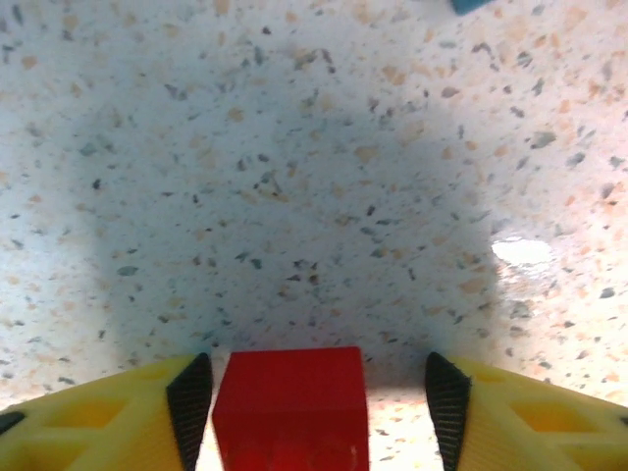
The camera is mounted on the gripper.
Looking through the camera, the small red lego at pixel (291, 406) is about 76 millimetres away.
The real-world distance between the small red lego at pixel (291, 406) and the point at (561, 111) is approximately 77 millimetres.
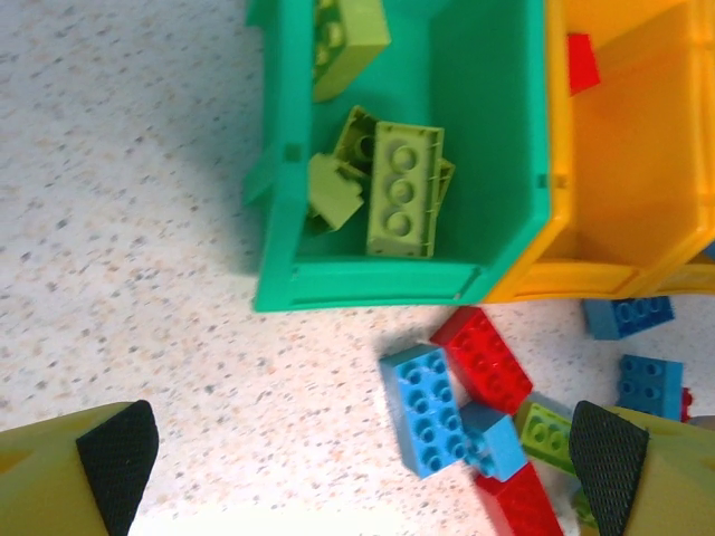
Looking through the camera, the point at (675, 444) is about 70 millimetres away.
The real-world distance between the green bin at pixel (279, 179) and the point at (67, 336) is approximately 120 millimetres.
